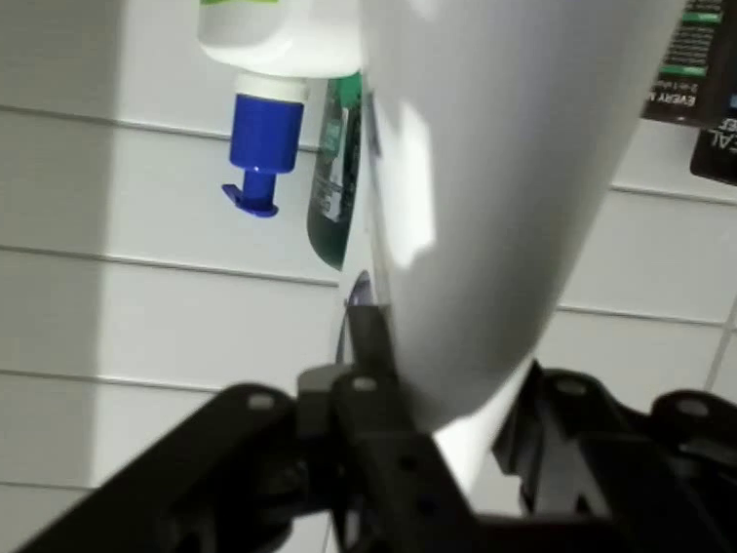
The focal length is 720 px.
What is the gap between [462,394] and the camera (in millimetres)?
147

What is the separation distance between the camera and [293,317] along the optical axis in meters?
0.402

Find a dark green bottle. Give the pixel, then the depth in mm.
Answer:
(334,189), 317 mm

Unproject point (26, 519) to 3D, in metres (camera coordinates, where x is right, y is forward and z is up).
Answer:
(-0.207, 0.415, -0.148)

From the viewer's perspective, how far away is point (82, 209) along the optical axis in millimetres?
364

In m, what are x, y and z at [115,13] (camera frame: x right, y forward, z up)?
(-0.123, 0.337, 0.128)

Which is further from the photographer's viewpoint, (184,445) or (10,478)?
(10,478)

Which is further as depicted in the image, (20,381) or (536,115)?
(20,381)

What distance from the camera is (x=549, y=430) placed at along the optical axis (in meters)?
0.132

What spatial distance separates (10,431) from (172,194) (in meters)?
0.171

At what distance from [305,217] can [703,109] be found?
191mm

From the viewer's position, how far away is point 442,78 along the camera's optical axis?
0.125 m

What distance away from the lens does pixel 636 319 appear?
44.0cm

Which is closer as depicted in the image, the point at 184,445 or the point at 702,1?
the point at 184,445

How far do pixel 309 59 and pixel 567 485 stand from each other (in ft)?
0.655

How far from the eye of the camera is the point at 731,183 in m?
0.379

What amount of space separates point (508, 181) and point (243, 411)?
0.061 meters

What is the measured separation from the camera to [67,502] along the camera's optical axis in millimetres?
416

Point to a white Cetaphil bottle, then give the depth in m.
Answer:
(286, 14), 0.260 m
